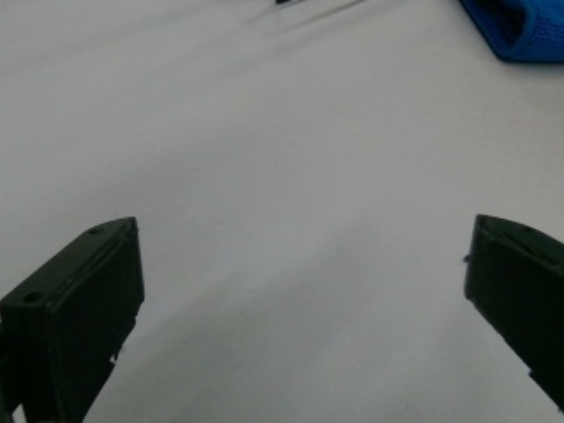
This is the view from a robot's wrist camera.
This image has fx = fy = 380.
[request] What's the distance from my viewpoint to point <69, 48>?
[reply] 20.1 cm
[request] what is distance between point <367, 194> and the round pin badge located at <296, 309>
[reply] not in view
[request] Does this frame include the cloth? Write 1 for yes and 0 for no.
[reply] 1
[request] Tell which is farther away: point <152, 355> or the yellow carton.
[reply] not in view
